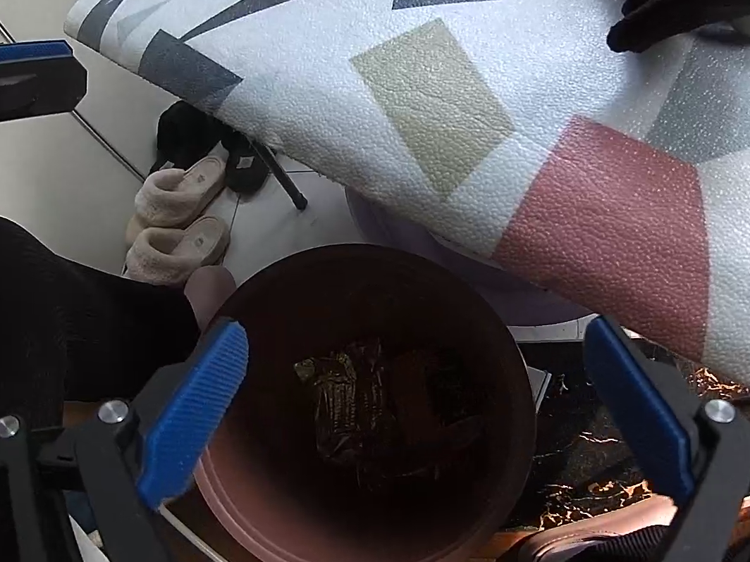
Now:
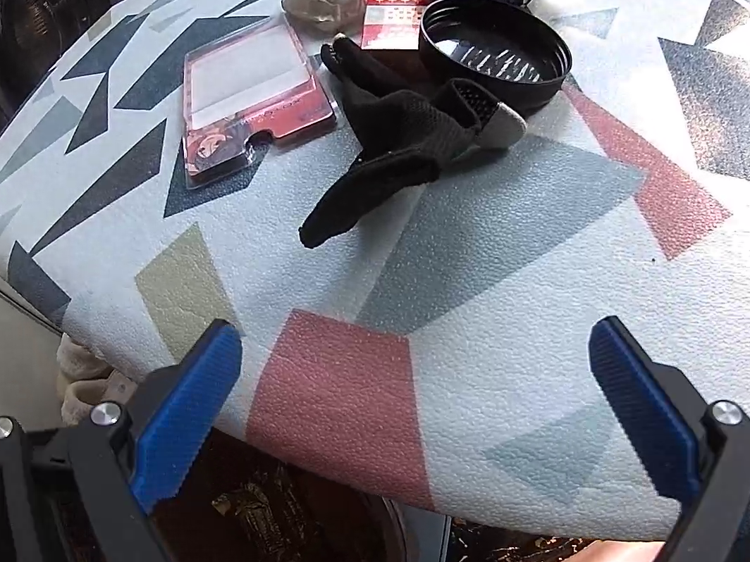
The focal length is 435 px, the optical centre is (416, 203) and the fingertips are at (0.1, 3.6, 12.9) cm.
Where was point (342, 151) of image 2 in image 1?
out of view
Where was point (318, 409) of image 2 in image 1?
[606, 221]
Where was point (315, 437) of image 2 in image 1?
[596, 255]
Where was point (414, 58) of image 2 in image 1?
out of view
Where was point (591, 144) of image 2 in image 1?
out of view
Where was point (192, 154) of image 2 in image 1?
out of view
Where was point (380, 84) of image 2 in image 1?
out of view
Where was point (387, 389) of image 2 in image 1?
[680, 212]
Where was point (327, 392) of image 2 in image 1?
[617, 204]
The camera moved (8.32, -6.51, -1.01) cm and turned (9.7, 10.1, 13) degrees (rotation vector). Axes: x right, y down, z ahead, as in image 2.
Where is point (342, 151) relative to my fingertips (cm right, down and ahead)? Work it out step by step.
In image 1: out of view, so can't triangulate
Depth ~ 24.4 cm
Right of the camera = (x - centre x) * depth / focal length = (342 - 416) * 24.4 / 435 = -4.2 cm
Down from the camera = (y - centre y) * depth / focal length = (151 - 203) * 24.4 / 435 = -2.9 cm
From the fingertips = (right, down, depth) - fingertips = (-4.2, -2.9, 24.4) - (0.1, 3.6, 12.9) = (-4.3, -6.5, 11.5) cm
Between the fingers? no
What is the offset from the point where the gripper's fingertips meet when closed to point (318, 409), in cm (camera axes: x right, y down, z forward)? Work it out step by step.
In image 1: (606, 221)
Lens distortion: too large to triangulate
Depth ~ 16.0 cm
Right of the camera ~ -4.0 cm
Down from the camera ~ 8.4 cm
From the fingertips = (right, down, depth) - fingertips = (-4.0, 8.4, 16.0) - (0.1, 3.6, 12.9) = (-4.1, 4.8, 3.1) cm
Between the fingers? no
